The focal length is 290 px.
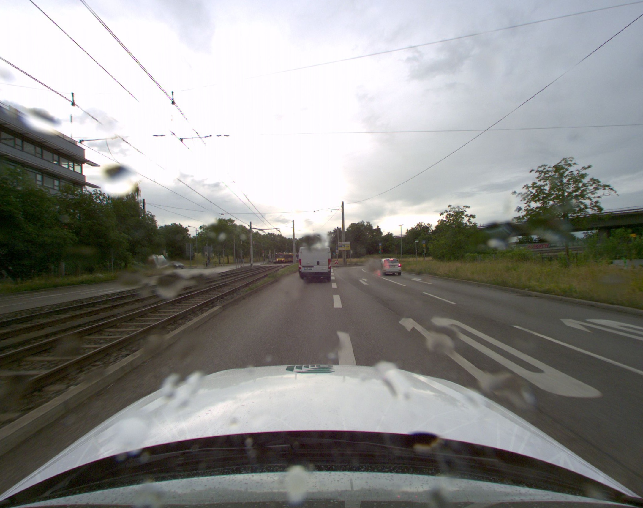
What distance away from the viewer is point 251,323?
265 inches

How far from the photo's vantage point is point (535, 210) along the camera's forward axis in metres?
17.1

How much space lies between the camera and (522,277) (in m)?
13.6

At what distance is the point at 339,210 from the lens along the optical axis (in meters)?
54.7

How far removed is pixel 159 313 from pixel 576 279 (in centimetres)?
1525

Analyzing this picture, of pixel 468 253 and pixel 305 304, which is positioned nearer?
pixel 305 304

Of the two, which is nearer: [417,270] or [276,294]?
[276,294]

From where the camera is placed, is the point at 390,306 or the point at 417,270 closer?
the point at 390,306

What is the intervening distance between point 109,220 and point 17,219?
10085 mm

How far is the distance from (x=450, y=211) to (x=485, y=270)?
909cm

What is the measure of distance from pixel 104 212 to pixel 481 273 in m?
36.3

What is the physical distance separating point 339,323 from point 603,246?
2985 cm

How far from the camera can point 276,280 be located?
62.4 ft

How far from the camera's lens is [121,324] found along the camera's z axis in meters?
7.25

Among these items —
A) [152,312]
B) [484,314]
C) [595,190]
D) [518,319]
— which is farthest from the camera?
[595,190]

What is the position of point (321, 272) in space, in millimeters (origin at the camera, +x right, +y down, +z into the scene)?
(-28, 1102, 17318)

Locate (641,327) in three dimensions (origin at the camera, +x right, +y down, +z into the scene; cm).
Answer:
(658, 151, 632)

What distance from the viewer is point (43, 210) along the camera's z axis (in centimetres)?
2221

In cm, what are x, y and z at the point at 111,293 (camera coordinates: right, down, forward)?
(-1128, 207, 1483)

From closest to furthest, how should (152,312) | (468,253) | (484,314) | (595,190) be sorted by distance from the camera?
(484,314)
(152,312)
(595,190)
(468,253)

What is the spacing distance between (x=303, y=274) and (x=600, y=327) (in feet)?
42.4

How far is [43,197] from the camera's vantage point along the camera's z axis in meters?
22.0

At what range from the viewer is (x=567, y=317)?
7.34 meters
